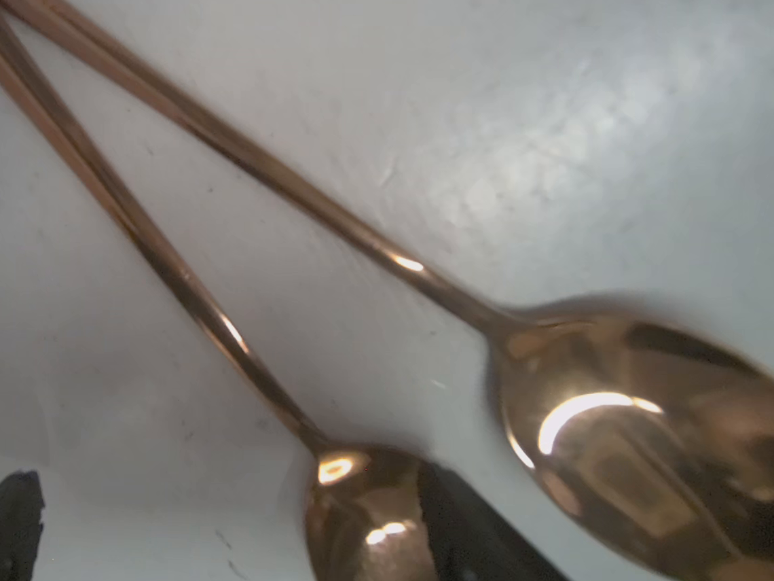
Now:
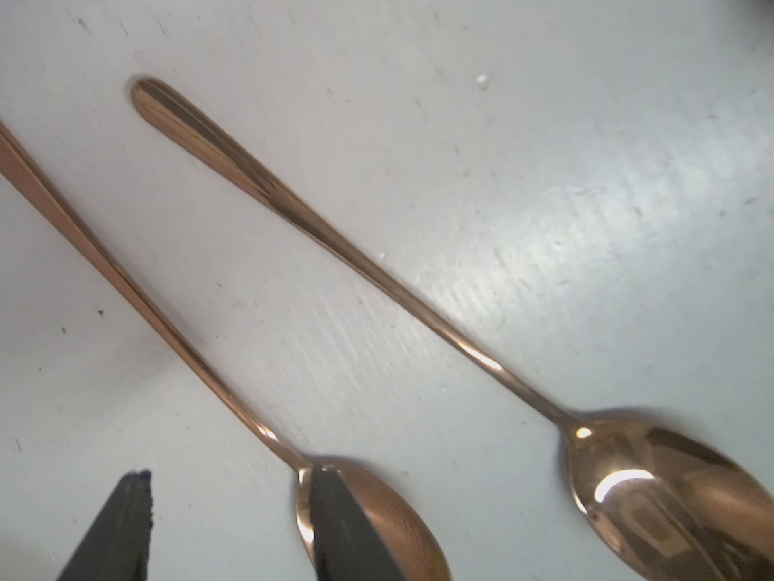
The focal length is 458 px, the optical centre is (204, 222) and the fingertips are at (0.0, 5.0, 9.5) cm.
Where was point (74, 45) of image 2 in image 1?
out of view
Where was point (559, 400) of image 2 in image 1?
[486, 295]
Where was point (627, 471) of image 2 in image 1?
[590, 395]
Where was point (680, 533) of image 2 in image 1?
[678, 492]
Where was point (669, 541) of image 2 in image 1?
[661, 510]
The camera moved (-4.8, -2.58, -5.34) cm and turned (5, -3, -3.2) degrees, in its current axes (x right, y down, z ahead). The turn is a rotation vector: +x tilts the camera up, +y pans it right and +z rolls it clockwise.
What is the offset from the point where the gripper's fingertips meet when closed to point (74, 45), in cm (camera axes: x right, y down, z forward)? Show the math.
In image 1: out of view, so can't triangulate
Estimated depth ≈ 13.1 cm
Right of the camera ≈ -3.7 cm
Down from the camera ≈ -4.8 cm
Offset = (right, down, depth) - fingertips = (-3.7, -4.8, 13.1) - (0.0, 5.0, 9.5) = (-3.7, -9.8, 3.6) cm
Between the fingers? no
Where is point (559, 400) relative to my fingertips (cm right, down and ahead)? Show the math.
In image 1: (486, 295)
Lens distortion: small, but non-square pixels can throw off triangulation
Estimated depth ≈ 13.4 cm
Right of the camera ≈ 10.3 cm
Down from the camera ≈ 4.8 cm
Offset = (right, down, depth) - fingertips = (10.3, 4.8, 13.4) - (0.0, 5.0, 9.5) = (10.3, -0.2, 3.9) cm
Between the fingers? no
